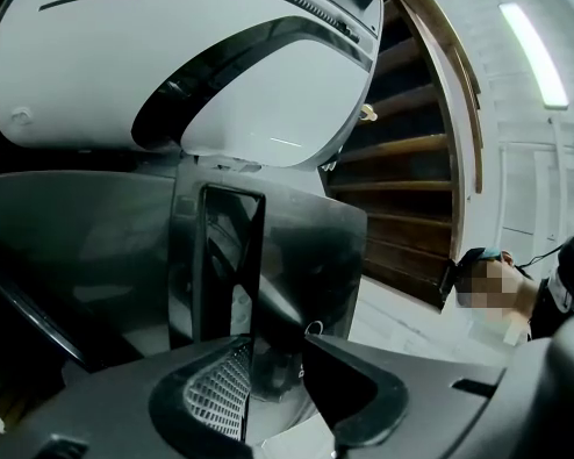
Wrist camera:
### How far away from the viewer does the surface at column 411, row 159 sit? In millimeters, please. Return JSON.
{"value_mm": 1075}

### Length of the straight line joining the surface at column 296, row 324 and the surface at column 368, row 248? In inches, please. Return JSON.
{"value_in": 76.7}

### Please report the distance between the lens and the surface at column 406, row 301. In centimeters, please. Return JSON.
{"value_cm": 134.7}

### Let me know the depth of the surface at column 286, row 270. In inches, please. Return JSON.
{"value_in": 4.0}

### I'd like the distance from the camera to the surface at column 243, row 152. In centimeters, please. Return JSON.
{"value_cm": 40.5}

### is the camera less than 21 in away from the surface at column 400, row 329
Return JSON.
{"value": false}

